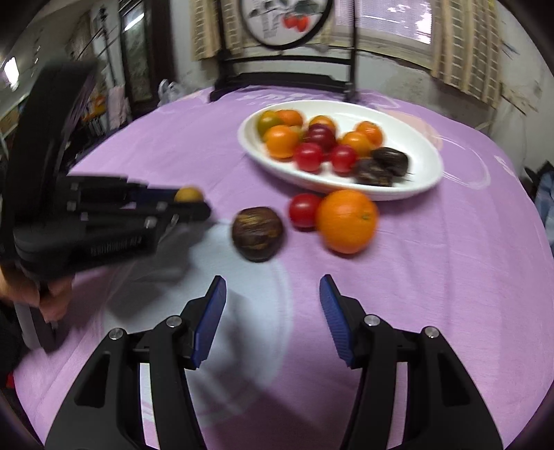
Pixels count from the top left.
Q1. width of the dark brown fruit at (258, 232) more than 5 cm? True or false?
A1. False.

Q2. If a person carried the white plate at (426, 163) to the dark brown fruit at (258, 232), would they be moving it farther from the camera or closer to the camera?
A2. closer

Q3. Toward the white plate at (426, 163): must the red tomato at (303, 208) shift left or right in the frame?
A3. right

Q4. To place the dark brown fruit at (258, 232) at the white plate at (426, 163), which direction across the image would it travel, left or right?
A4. right

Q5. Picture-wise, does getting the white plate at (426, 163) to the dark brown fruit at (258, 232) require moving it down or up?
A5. down

